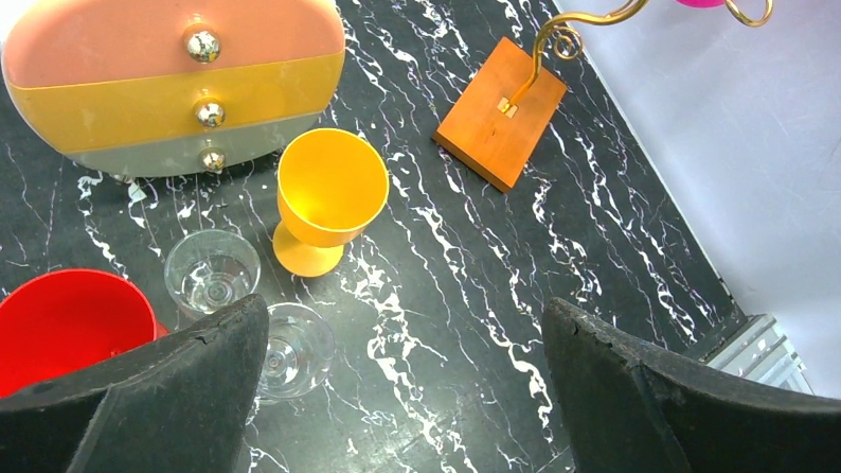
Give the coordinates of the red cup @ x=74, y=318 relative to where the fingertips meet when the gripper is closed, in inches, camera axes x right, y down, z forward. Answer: (-8.7, 1.1, 6.0)
